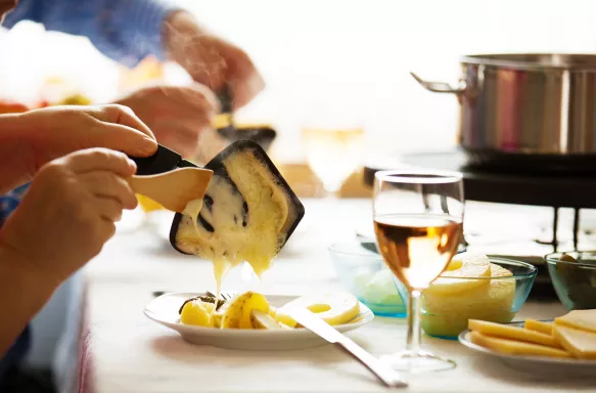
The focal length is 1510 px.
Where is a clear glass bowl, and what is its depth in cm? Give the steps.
Position in the image: (473, 299)
Endpoints: (422, 314), (535, 277)
Size in pixels = sqrt((535 - 422)**2 + (314 - 277)**2) = 119 px
True size ~ 11.8 cm
Depth = focal length * true size / size in pixels = 1510 * 11.8 / 119 = 149.7 cm
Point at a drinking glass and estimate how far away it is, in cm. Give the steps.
Position in the image: (418, 245)
Endpoints: (416, 372), (418, 171)
Size in pixels = sqrt((418 - 416)**2 + (372 - 171)**2) = 201 px
True size ~ 18.5 cm
Depth = focal length * true size / size in pixels = 1510 * 18.5 / 201 = 139.0 cm
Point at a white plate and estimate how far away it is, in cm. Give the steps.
Position in the image: (242, 337)
Endpoints: (146, 314), (367, 322)
Size in pixels = sqrt((367 - 146)**2 + (322 - 314)**2) = 221 px
True size ~ 21.1 cm
Depth = focal length * true size / size in pixels = 1510 * 21.1 / 221 = 144.2 cm
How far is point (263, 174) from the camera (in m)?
1.541
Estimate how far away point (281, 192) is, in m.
1.549
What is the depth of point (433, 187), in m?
1.388
